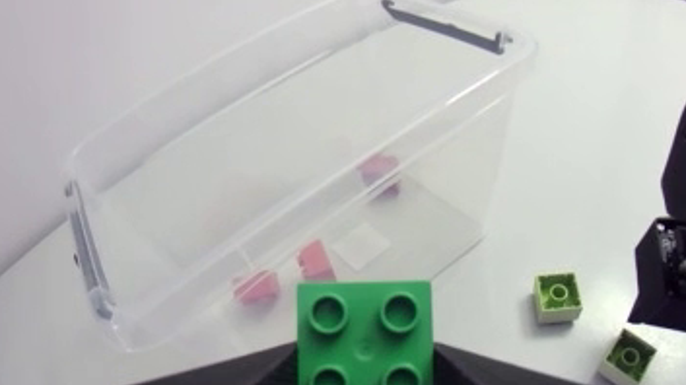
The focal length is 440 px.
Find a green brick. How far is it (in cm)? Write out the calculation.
Pixel: (368, 341)
Endpoints: (298, 348), (432, 348)
Size in the image = 432 - 298 = 134 px
Physical size ≈ 3.2 cm
Depth = focal length · physical size / size in the image = 440 · 3.2 / 134 = 10.5 cm
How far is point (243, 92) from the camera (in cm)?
31.6
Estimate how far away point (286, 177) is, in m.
0.38
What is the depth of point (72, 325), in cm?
38.8
